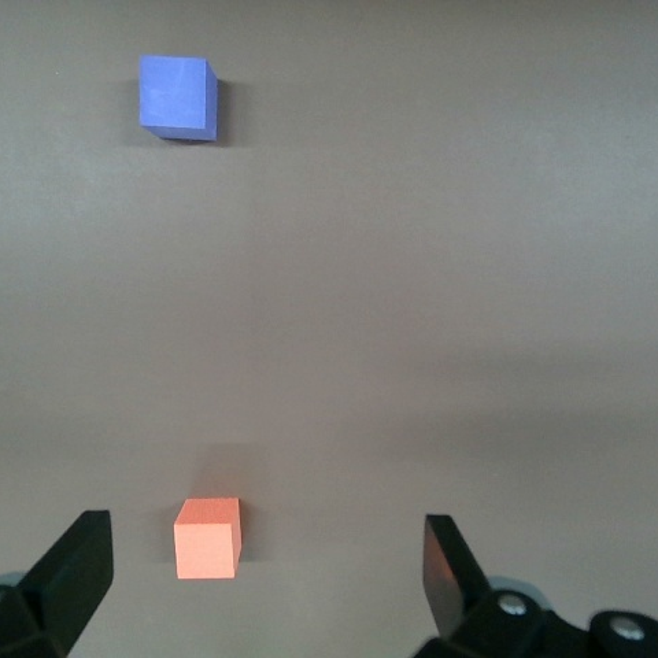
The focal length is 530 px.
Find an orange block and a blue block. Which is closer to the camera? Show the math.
Orange block: pixel (209, 521), depth ~ 55.6 cm
Blue block: pixel (177, 85), depth ~ 46.8 cm
Comparison: 46.8 < 55.6
Closer to the camera: blue block
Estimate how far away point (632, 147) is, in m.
0.54
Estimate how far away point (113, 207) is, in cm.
54.7
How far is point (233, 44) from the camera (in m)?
0.52
